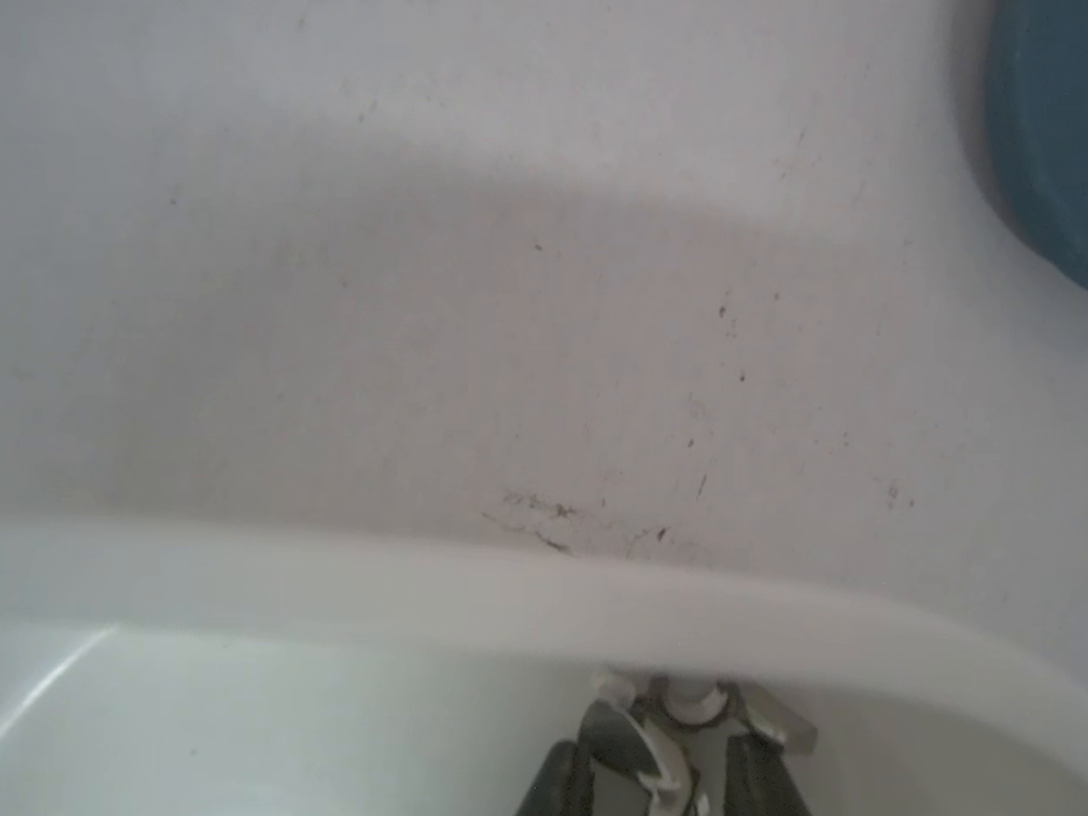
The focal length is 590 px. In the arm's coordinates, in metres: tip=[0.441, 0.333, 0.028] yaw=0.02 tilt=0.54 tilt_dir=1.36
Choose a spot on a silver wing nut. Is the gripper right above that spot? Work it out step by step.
Silver wing nut: at (659, 776)
Spot straight below the gripper: (624, 754)
Error right in the picture ≈ 0.002 m
Error up in the picture ≈ 0.003 m
Picture right, in the arm's axes = (cos(yaw), sin(yaw)) = (cos(0.02), sin(0.02)) = (1.000, 0.020)
Picture up, in the arm's axes = (-sin(yaw), cos(yaw)) = (-0.020, 1.000)
Move = error right · picture right + error up · picture up = 0.002 · (1.000, 0.020) + 0.003 · (-0.020, 1.000) = (0.002, 0.003) m
New position = tip + move = (0.441, 0.333) + (0.002, 0.003) = (0.443, 0.336) m
Distance to move = √(0.002² + 0.003²) = 0.004 m
Lined up (within 0.02 m)? 0.004 < 0.02, so yes
